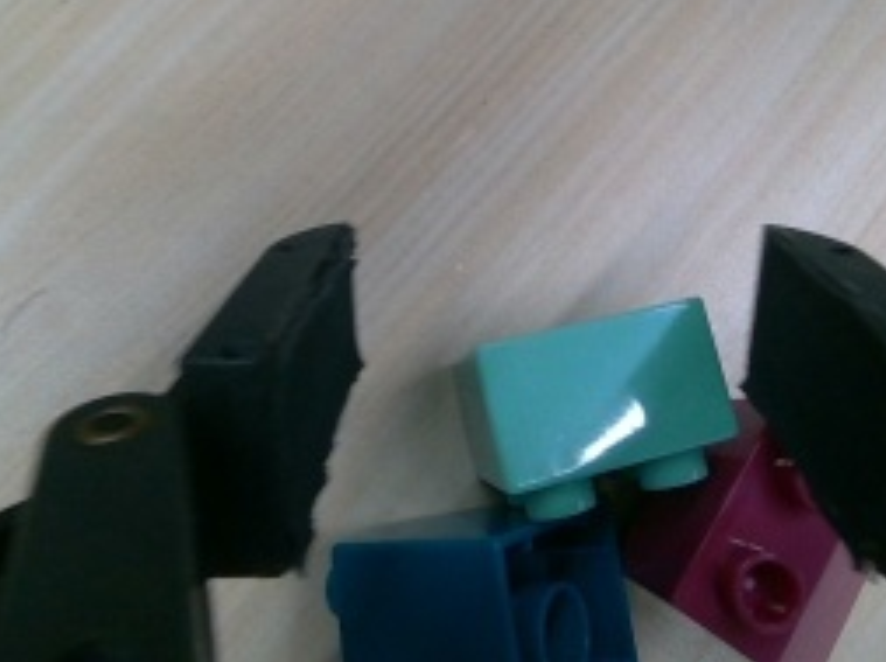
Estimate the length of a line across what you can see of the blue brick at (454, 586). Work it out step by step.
Actual size ≈ 4.3 cm
Edges: (327, 586), (625, 586)
Apparent size = 625 - 327 = 298 px
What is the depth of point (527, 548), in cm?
9.8
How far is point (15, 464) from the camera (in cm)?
11.6
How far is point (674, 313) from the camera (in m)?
0.10
